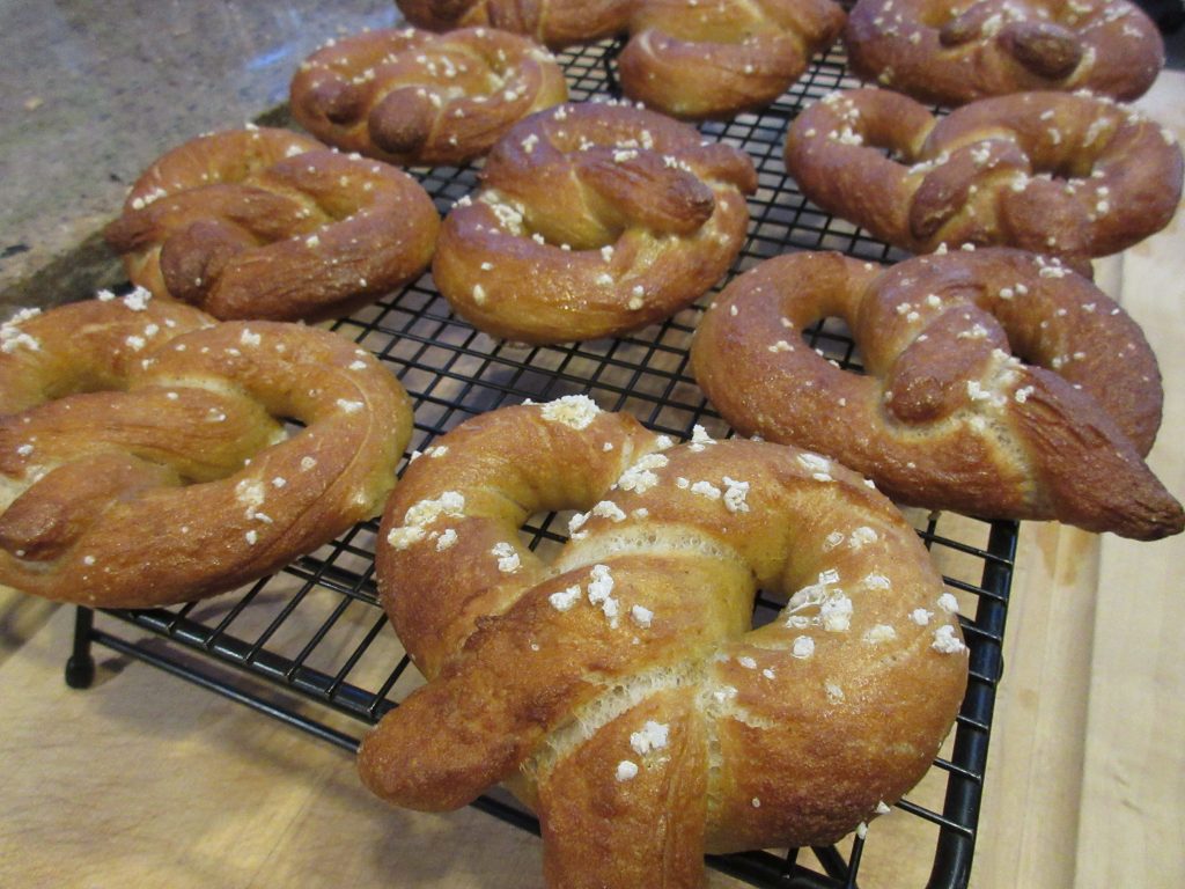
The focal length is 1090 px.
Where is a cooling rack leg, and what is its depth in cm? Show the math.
Position in the image: (82, 651)
Edge pixels: (79, 688), (86, 608)
Size in the image = √((86 − 79)² + (688 − 608)²) = 80 px
Physical size ≈ 2.3 cm
Distance = focal length × physical size ÷ size in the image = 1090 × 2.3 ÷ 80 = 31.3 cm
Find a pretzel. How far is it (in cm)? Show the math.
Position in the image: (273, 227)
Edge pixels: (111, 225), (436, 232)
Size in the image = √((436 − 111)² + (232 − 225)²) = 325 px
Physical size ≈ 10.4 cm
Distance = focal length × physical size ÷ size in the image = 1090 × 10.4 ÷ 325 = 34.9 cm
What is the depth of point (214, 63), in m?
0.48
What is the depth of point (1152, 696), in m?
0.30
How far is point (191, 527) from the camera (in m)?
0.27
